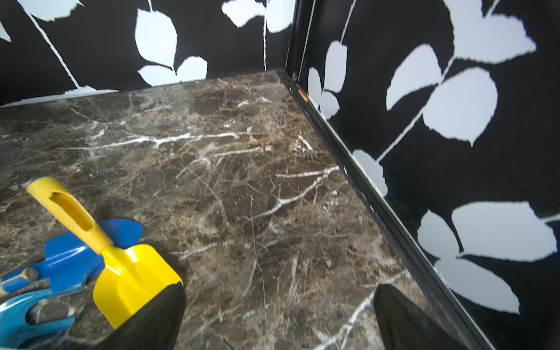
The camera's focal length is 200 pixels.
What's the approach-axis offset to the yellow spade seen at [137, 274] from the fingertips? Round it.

10 cm.

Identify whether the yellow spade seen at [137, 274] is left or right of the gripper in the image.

Left.

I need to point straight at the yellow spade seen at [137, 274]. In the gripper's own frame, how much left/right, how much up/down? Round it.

Left: 17 cm, down: 11 cm.

